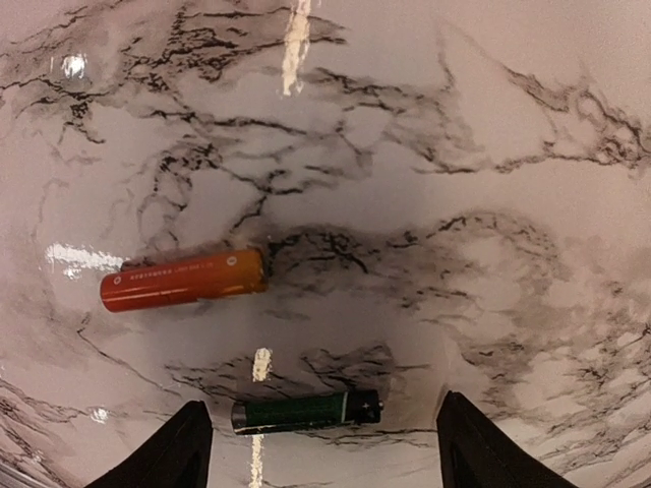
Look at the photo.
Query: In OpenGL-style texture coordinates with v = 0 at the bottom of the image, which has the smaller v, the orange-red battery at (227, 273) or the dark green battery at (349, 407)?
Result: the dark green battery
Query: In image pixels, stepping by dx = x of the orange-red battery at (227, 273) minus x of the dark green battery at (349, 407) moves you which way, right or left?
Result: left
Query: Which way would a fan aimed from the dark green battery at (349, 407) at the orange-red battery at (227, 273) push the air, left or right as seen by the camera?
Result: left
